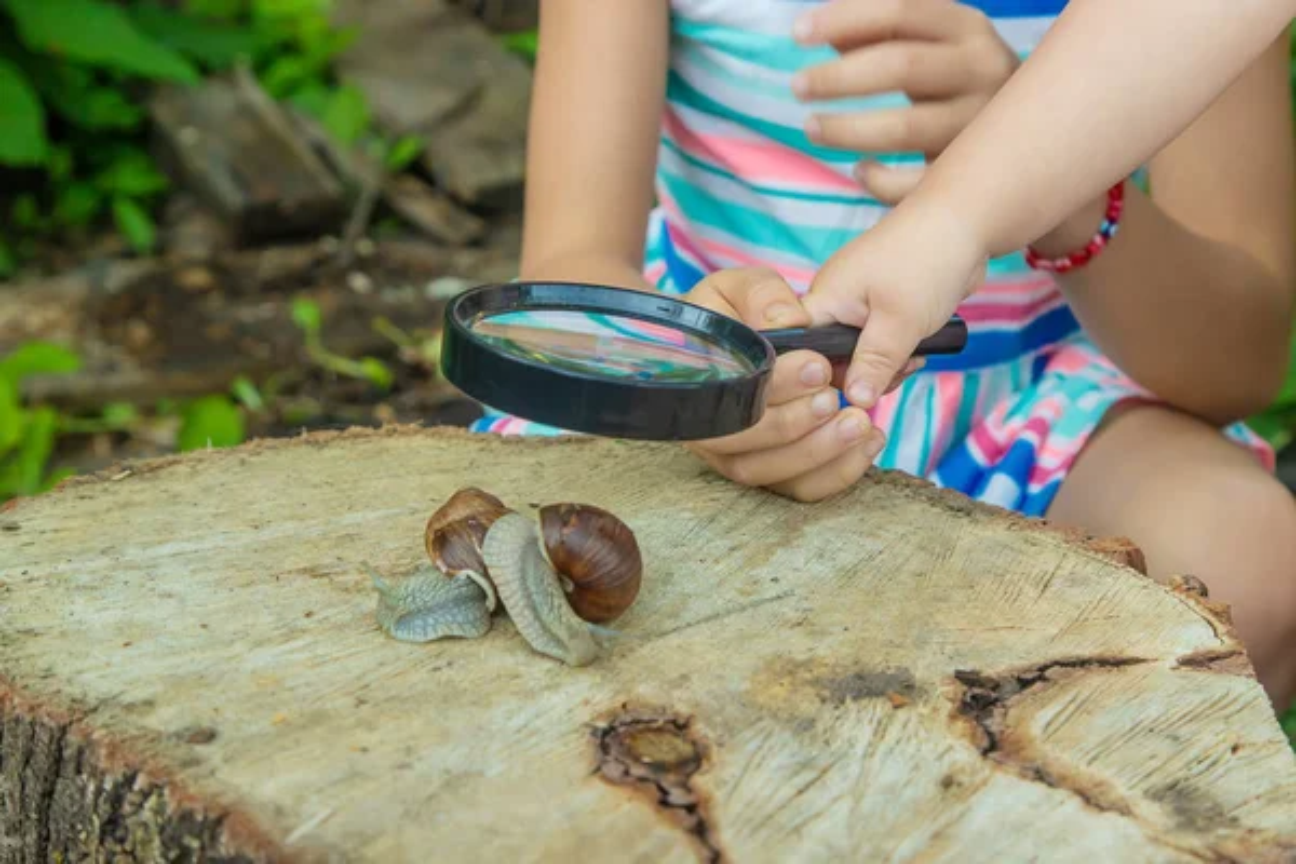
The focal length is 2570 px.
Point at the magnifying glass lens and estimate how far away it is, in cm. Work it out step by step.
Pixel: (610, 346)
Edges: (471, 325), (754, 368)
Size in pixels = √((754 − 471)² + (368 − 325)²) = 286 px
Real size ≈ 7.8 cm
Distance = focal length × real size ÷ size in pixels = 2570 × 7.8 ÷ 286 = 70.1 cm
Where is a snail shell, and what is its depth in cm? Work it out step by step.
Pixel: (592, 558)
Edges: (560, 504), (623, 610)
Size in pixels = √((623 − 560)² + (610 − 504)²) = 123 px
Real size ≈ 3.2 cm
Distance = focal length × real size ÷ size in pixels = 2570 × 3.2 ÷ 123 = 66.9 cm
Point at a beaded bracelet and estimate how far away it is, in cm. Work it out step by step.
Pixel: (1091, 245)
Edges: (1048, 271), (1124, 206)
Size in pixels = √((1124 − 1048)² + (271 − 206)²) = 100 px
Real size ≈ 3.3 cm
Distance = focal length × real size ÷ size in pixels = 2570 × 3.3 ÷ 100 = 84.8 cm
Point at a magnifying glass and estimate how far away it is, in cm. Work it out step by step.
Pixel: (627, 357)
Edges: (441, 353), (955, 353)
Size in pixels = 955 − 441 = 514 px
Real size ≈ 13.6 cm
Distance = focal length × real size ÷ size in pixels = 2570 × 13.6 ÷ 514 = 68.0 cm
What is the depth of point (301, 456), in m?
0.787
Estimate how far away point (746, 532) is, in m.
0.751
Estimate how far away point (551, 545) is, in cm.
67.8
